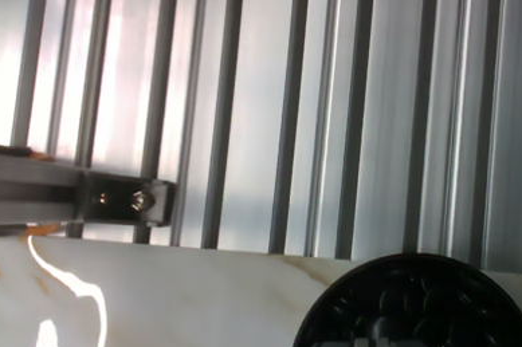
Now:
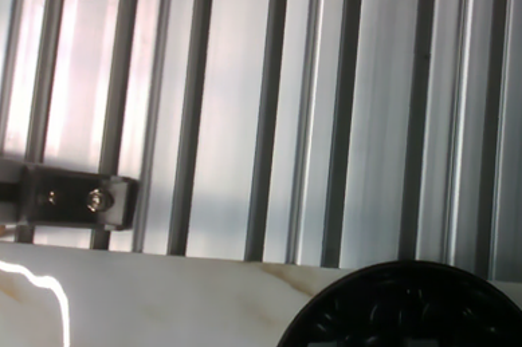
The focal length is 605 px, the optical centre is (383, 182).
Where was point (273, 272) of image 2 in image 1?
[293, 263]
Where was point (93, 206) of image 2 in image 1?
[137, 206]
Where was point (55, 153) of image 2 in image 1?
[102, 159]
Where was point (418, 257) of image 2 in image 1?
[419, 250]
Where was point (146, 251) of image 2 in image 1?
[182, 245]
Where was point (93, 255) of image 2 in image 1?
[132, 248]
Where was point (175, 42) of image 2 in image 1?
[207, 61]
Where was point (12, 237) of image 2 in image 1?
[64, 233]
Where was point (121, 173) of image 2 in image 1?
[160, 177]
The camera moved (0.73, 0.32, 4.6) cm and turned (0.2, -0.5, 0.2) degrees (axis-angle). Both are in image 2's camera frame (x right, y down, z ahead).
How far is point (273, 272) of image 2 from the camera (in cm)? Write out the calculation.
Same point in image 1: (293, 263)
Lens distortion: small
With the camera's turn undone = (293, 263) rotated by (-0.2, 0.5, -0.2) degrees = (299, 265)
Shift in x = 299 − 273 = 26 px
Pixels from centre = 299 − 383 = -84 px
Depth = (focal length × move right − pixels from centre × move ahead) / shift = (605 × 0.73 − (-84) × 4.6) / 26 = (441.65 − (-386.4)) / 26 = 828.05 / 26 = 31.8 cm
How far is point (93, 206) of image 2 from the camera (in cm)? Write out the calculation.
Same point in image 1: (137, 206)
Lens distortion: small
With the camera's turn undone = (137, 206) rotated by (-0.2, 0.5, -0.2) degrees = (143, 209)
Shift in x = 143 − 93 = 50 px
Pixels from centre = 143 − 383 = -240 px
Depth = (focal length × move right − pixels from centre × move ahead) / shift = (605 × 0.73 − (-240) × 4.6) / 50 = (441.65 − (-1104)) / 50 = 1545.65 / 50 = 30.9 cm
